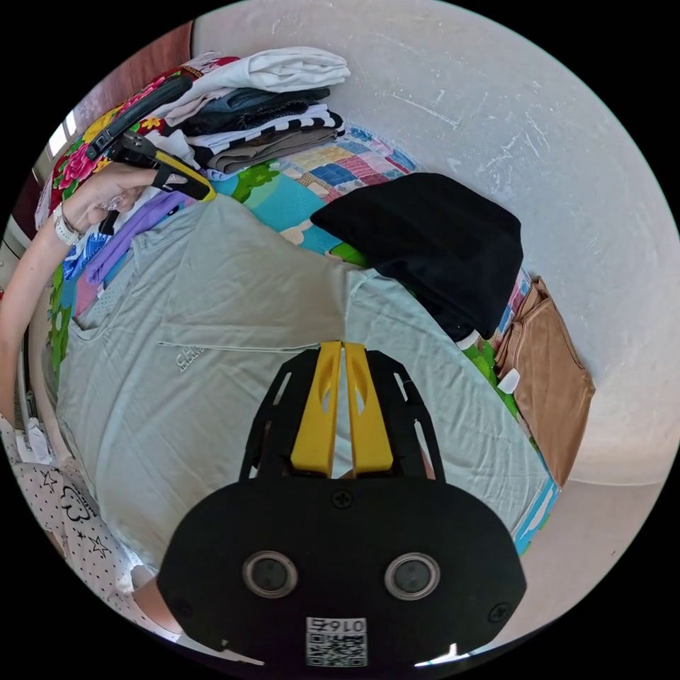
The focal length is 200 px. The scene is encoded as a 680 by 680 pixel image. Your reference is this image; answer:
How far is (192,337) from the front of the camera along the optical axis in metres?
0.259

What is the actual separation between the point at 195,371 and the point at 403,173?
0.701 metres

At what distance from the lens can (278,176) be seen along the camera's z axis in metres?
0.352

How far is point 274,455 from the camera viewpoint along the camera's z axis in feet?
0.196

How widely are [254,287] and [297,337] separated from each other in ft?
0.353

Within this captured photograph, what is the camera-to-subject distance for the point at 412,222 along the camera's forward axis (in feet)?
0.936

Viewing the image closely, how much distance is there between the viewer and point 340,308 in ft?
0.957

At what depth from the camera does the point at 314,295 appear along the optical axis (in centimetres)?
29.3

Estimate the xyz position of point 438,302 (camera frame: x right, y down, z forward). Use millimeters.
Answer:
(141, -67, 270)

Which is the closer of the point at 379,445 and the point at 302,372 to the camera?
the point at 379,445

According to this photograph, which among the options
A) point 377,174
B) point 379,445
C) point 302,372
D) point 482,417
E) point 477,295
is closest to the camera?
point 379,445

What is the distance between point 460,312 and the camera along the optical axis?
0.828ft

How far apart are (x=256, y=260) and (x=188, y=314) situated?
14.3 cm

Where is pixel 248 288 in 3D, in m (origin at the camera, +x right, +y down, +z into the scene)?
(-0.146, -0.092, 0.285)

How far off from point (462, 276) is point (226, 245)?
1.275 ft

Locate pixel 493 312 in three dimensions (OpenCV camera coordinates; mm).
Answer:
(226, -52, 246)

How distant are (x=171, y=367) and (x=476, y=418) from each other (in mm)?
516

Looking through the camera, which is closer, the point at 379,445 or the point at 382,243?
the point at 379,445

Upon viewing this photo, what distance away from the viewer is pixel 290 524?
38mm

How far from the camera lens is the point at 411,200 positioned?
0.314m

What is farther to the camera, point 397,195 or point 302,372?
point 397,195

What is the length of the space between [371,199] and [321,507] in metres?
0.424

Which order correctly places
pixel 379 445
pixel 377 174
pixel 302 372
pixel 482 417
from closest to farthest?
1. pixel 379 445
2. pixel 302 372
3. pixel 482 417
4. pixel 377 174
